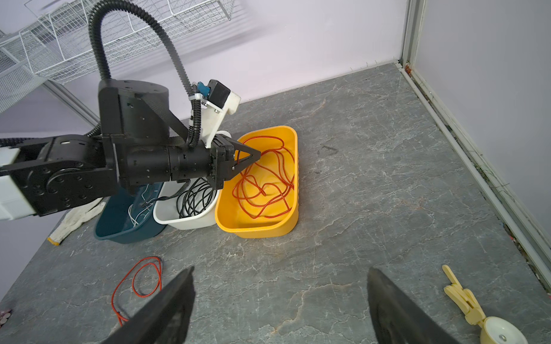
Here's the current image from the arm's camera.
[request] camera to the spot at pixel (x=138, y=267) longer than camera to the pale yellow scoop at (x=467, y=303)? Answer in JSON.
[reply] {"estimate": true}
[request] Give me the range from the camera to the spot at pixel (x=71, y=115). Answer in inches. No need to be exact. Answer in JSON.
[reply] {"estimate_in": 31}
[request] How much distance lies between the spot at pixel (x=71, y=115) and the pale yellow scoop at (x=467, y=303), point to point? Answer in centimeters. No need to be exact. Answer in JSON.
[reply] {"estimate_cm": 122}
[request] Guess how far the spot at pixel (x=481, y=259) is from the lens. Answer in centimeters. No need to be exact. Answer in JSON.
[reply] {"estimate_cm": 28}
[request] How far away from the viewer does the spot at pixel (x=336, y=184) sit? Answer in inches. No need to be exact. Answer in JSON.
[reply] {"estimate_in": 16}
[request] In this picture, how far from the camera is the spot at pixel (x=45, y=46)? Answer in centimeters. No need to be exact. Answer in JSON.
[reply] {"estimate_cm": 61}
